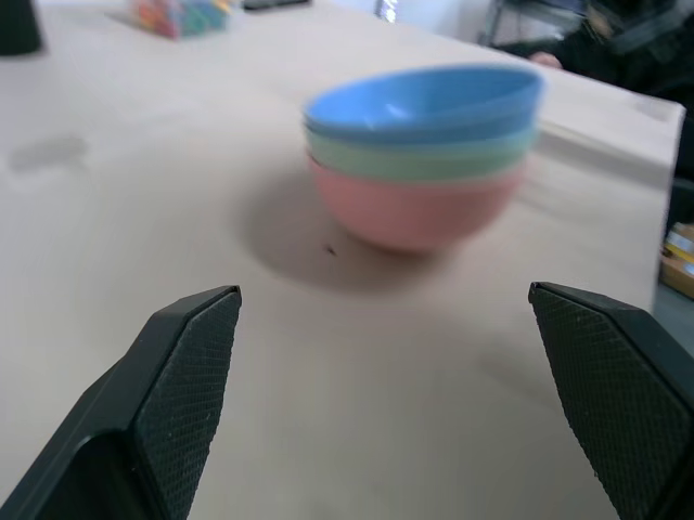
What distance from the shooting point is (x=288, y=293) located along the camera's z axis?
245mm

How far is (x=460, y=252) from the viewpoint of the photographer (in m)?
0.293

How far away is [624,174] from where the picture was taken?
426 millimetres

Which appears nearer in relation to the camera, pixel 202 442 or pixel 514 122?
pixel 202 442

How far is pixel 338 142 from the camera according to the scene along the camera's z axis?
0.715ft

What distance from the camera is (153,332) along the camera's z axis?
73mm

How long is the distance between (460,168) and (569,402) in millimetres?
145

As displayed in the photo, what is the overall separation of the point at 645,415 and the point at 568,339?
0.92 inches

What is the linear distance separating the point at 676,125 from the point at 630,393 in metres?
0.676

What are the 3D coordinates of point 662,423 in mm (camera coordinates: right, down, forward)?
(45, 23, 61)

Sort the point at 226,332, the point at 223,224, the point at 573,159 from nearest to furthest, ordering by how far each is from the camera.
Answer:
the point at 226,332 → the point at 223,224 → the point at 573,159

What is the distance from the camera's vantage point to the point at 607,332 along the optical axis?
0.073 metres

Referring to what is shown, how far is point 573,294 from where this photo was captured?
0.288 ft

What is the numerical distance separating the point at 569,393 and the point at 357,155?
158 millimetres

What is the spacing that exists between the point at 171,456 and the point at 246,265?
19.9 cm

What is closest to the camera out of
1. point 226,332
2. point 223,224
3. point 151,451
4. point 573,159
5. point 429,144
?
point 151,451

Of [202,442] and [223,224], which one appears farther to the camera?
[223,224]

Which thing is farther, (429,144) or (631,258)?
(631,258)

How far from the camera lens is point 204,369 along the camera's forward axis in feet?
0.254

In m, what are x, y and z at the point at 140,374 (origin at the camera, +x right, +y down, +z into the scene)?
(-0.031, 0.017, 0.063)

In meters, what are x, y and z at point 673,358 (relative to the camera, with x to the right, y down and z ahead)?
(0.050, 0.015, 0.064)

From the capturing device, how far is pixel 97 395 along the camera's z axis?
0.199 ft

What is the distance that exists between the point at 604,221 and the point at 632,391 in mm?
339
